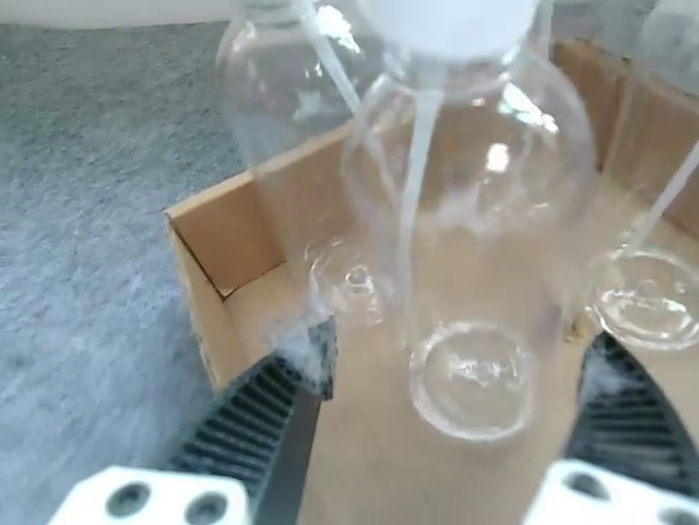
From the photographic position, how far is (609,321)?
149 millimetres

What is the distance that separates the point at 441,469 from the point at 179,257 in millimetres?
94

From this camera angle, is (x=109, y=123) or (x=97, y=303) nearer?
(x=97, y=303)

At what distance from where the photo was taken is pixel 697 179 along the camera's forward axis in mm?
149

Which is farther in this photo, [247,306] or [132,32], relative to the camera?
[132,32]

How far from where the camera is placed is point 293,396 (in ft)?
0.347

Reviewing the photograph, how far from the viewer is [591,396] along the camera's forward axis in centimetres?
9.6

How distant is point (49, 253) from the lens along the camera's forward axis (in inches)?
8.51

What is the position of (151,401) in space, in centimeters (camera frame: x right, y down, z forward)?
(-6.5, 4.6, 16.2)

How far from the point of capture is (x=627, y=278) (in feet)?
0.512

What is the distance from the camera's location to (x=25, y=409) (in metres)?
0.169

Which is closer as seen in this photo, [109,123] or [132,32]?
[109,123]

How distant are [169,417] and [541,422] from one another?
11.2cm

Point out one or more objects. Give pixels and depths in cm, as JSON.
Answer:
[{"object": "box wall", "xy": [208, 264], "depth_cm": 16.8}]

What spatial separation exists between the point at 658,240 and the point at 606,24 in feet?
0.458

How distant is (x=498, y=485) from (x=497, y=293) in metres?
0.059

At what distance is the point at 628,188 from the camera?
0.567 feet

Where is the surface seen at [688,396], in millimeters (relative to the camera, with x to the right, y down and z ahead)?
(91, 36, 131)
